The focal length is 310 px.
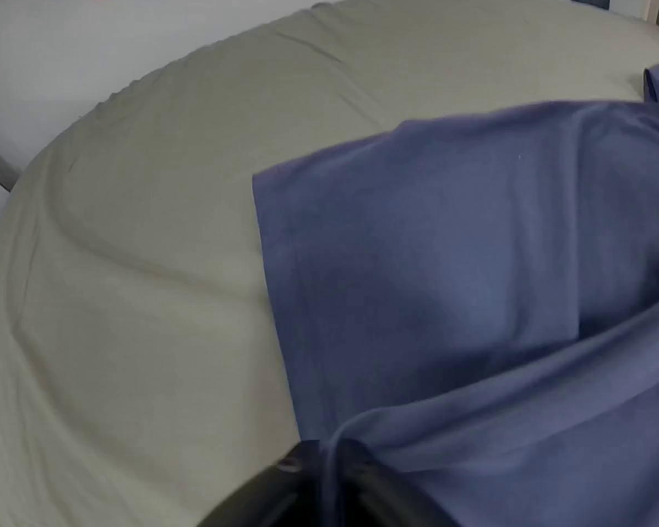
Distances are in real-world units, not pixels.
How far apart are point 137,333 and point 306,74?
0.32m

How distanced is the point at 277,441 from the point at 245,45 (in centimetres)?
58.8

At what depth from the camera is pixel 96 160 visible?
0.37m

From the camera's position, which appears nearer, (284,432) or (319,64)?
(284,432)

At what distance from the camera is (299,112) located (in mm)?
281

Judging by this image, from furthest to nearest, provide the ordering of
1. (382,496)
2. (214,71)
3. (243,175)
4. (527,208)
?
1. (214,71)
2. (243,175)
3. (527,208)
4. (382,496)

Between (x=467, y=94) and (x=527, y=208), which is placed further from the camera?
(x=467, y=94)

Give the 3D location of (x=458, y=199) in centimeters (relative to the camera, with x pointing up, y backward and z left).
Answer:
(4.1, -18.0, -7.8)

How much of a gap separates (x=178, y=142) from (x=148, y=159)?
0.04 m

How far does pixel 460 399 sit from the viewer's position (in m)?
0.12

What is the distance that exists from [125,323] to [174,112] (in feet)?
1.01

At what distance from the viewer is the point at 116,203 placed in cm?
28.4

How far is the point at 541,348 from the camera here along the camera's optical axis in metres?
0.13

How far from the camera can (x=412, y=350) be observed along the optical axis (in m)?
0.15

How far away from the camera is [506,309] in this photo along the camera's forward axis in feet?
0.48

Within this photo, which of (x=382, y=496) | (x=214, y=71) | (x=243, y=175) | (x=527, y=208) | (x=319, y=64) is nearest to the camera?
(x=382, y=496)

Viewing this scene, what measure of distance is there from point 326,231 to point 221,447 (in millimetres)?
140

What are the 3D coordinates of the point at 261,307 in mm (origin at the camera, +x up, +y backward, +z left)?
(-25, -179, 40)

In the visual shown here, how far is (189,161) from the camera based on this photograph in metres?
0.28

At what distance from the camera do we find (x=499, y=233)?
0.543 feet

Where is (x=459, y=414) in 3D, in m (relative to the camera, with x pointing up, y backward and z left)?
(-0.067, -0.123, -0.060)

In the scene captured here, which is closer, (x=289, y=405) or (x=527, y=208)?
(x=289, y=405)

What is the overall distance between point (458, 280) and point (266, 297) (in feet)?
0.36
